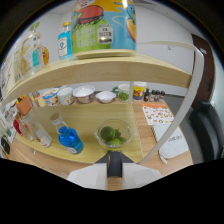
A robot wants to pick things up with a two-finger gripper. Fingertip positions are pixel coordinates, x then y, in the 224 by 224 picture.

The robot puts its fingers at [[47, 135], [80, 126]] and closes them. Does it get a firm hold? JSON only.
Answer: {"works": true}

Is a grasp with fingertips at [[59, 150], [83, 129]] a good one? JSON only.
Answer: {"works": false, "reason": "misses"}

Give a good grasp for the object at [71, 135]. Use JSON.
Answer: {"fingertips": [[48, 136], [77, 122]]}

